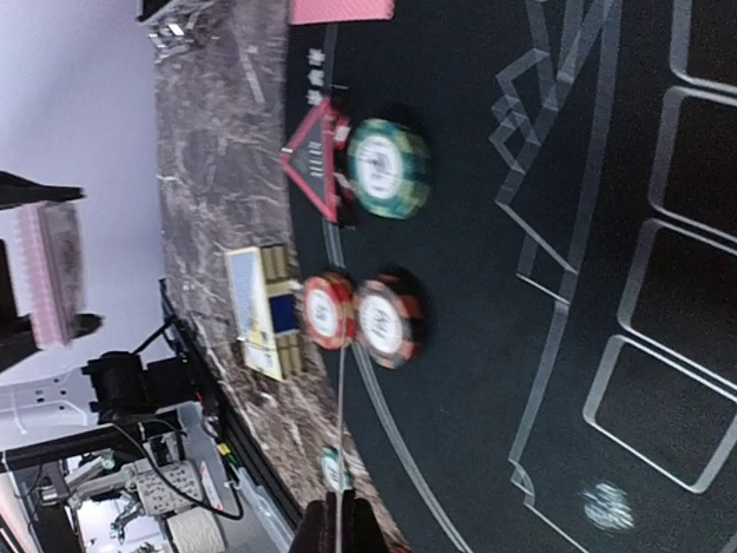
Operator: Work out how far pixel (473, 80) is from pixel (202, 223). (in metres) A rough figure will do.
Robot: 0.37 m
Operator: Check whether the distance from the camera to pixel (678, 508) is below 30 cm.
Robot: yes
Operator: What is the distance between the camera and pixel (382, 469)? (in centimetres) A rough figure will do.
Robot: 25 cm
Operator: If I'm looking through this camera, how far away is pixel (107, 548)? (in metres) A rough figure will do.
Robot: 3.17 m
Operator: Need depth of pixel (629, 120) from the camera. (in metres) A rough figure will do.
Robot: 0.11 m
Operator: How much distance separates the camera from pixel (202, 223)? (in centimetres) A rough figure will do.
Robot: 46 cm
